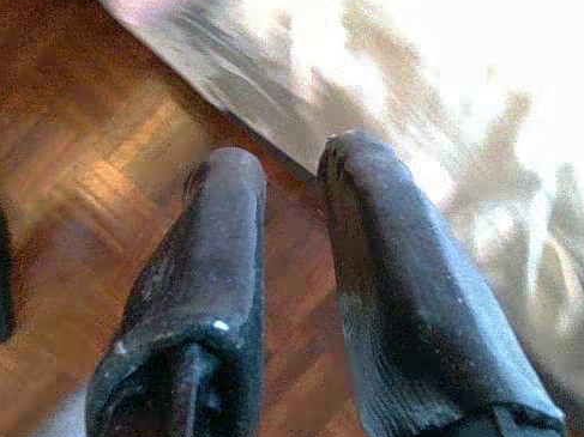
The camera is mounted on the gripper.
the spot at column 486, row 313 depth from viewpoint: 6.3 cm.
distance from camera to the spot at column 220, row 62: 33.3 cm.
the spot at column 120, row 234-the spot at column 577, row 144 closer to camera: The spot at column 577, row 144.
the spot at column 7, row 417 distance to camera: 65.8 cm.
viewer distance to the spot at column 319, row 10: 26.0 cm.
